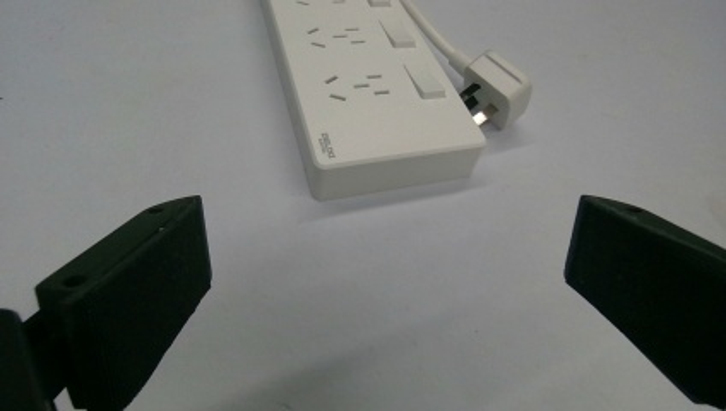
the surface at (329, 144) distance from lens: 7 inches.
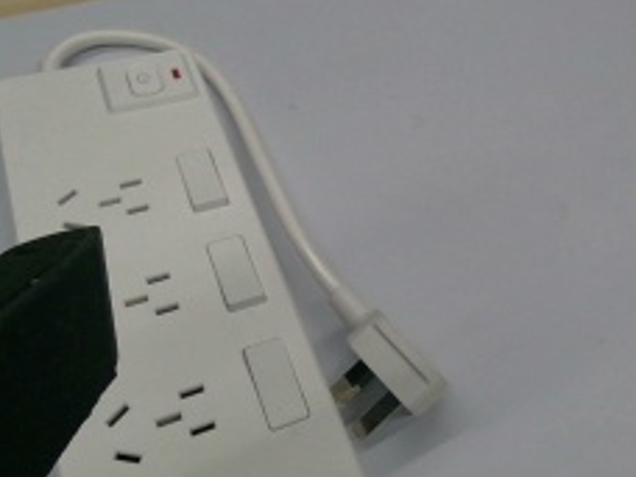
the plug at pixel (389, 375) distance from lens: 8 inches.
